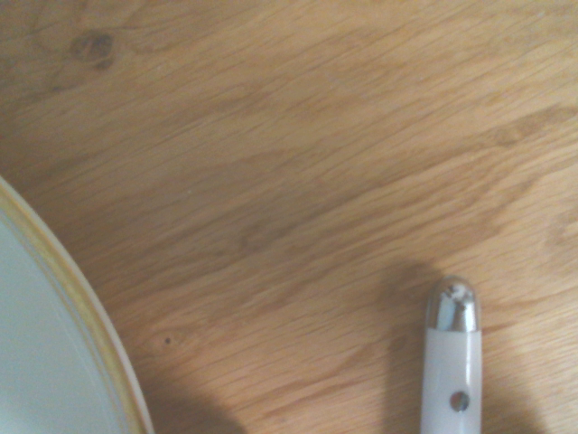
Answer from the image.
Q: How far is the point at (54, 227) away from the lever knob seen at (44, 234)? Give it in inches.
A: There isn't a lever knob in this view.
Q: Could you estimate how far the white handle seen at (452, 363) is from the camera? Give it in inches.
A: about 5.3 in
